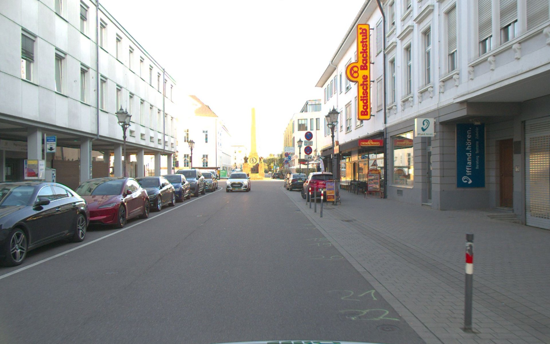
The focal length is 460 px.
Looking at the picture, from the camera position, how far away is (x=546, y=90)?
13.4 m

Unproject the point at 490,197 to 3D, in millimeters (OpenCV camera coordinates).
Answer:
(8326, 1042, 18230)

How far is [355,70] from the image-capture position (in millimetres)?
28936

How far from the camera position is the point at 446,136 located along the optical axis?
18.2 meters

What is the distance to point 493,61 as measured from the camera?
13.8 meters

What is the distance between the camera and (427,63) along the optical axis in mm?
20220

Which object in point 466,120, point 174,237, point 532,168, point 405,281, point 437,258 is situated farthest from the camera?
point 466,120

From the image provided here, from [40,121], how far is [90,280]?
17.2 metres

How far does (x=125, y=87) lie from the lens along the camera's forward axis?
3449cm

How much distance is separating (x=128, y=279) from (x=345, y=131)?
3432 centimetres

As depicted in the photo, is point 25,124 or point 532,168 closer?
point 532,168

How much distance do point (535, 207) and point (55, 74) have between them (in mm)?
21761

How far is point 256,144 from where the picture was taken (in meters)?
78.5

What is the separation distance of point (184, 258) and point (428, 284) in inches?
164

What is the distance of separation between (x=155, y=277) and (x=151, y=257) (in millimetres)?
1697

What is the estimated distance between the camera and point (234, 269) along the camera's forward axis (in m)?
7.26

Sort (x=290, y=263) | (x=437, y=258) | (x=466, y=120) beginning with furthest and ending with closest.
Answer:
(x=466, y=120)
(x=437, y=258)
(x=290, y=263)

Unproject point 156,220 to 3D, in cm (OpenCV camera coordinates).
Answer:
(-413, 164, 1553)

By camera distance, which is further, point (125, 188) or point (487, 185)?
point (487, 185)

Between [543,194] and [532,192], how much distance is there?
425 millimetres

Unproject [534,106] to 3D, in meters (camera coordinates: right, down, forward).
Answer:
(8.29, -1.95, 15.06)

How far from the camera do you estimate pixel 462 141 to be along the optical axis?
17.8 metres
